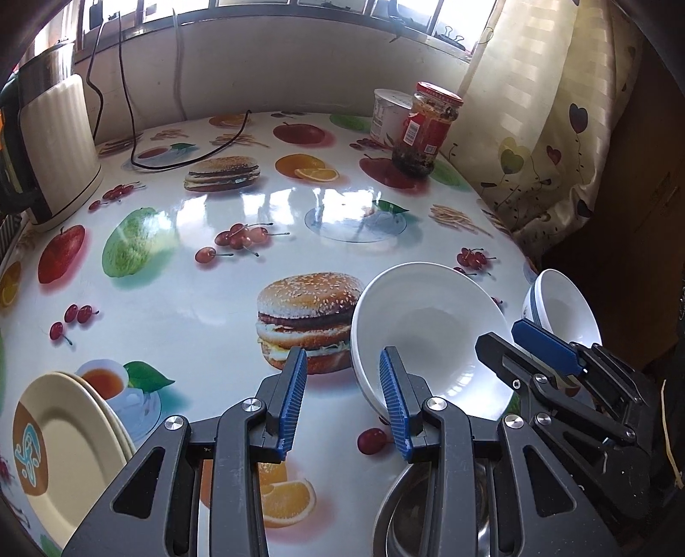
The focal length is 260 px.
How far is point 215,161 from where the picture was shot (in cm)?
28.5

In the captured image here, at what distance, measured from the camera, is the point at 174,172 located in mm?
261

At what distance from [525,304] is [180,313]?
277 mm

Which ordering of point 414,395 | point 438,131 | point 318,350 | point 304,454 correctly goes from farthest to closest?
point 438,131 → point 318,350 → point 304,454 → point 414,395

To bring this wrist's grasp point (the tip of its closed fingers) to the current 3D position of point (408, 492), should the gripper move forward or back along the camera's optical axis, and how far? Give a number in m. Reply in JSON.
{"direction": "back", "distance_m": 0.022}

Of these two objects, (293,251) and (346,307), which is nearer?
(346,307)

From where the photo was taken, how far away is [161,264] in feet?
0.626

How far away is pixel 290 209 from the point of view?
256mm

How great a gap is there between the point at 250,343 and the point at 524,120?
1.811ft

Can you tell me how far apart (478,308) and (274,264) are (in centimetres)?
16.3

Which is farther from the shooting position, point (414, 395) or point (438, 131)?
point (438, 131)

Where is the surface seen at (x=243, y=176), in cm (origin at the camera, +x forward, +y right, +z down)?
(27.5, -11.4, -13.0)

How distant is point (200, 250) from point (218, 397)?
128 mm

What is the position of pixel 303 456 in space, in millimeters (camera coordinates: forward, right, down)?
(141, -24, 106)

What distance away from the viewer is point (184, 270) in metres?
0.194

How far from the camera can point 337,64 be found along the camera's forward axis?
1.196ft

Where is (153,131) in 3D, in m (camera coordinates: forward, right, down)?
(0.320, -0.338, -0.282)

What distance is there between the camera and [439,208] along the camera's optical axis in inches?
12.47

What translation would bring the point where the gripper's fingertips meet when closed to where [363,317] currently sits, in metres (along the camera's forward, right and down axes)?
(0.014, 0.013, -0.018)

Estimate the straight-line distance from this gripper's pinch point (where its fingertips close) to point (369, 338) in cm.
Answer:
2.4

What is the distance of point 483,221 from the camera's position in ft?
1.063

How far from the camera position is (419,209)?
0.303 metres

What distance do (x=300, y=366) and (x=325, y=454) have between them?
0.273 feet

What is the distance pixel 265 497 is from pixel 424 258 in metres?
0.249

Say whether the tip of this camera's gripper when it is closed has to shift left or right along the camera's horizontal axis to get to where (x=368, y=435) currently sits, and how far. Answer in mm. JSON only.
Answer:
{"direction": "right", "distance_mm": 19}

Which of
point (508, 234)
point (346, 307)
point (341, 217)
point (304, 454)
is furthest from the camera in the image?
point (508, 234)
